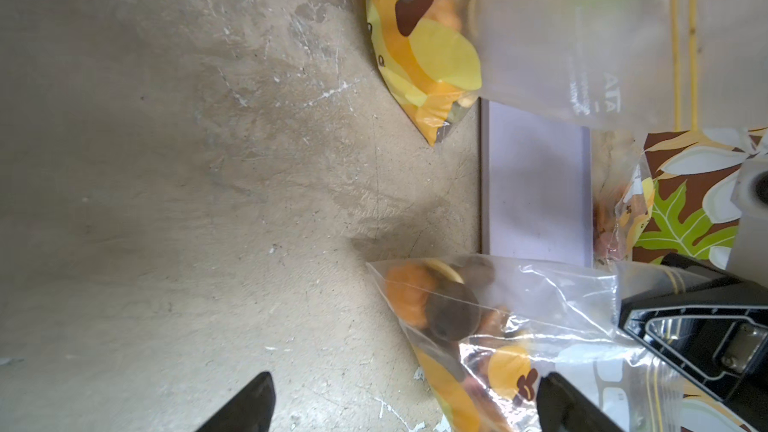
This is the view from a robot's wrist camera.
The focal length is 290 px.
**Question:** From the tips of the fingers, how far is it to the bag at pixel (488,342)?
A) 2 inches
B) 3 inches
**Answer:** B

